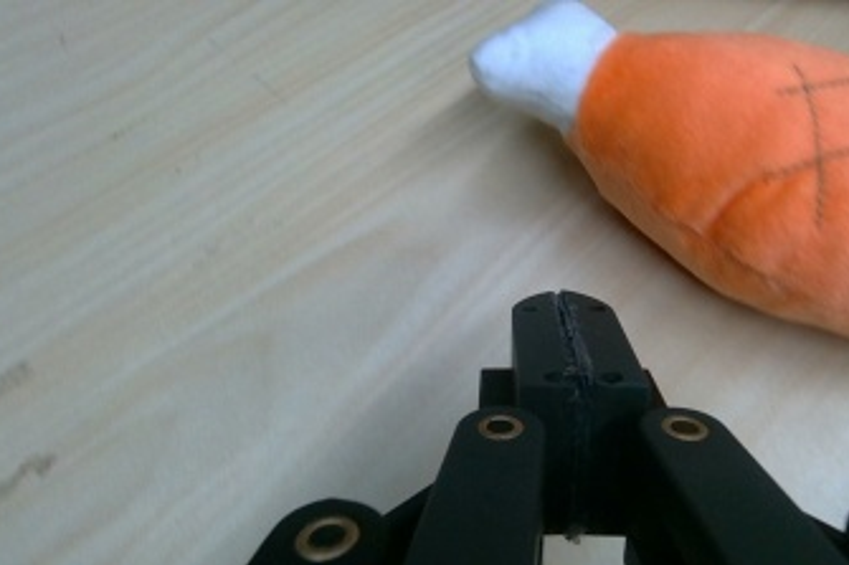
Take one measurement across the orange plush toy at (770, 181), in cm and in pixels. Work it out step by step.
Actual span ≈ 6.7 cm
Edges: (735, 297), (812, 45)
Span in pixels = √((812 - 735)² + (297 - 45)²) = 264 px
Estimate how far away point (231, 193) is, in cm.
17.1
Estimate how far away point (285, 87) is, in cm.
19.0
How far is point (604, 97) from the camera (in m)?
0.144
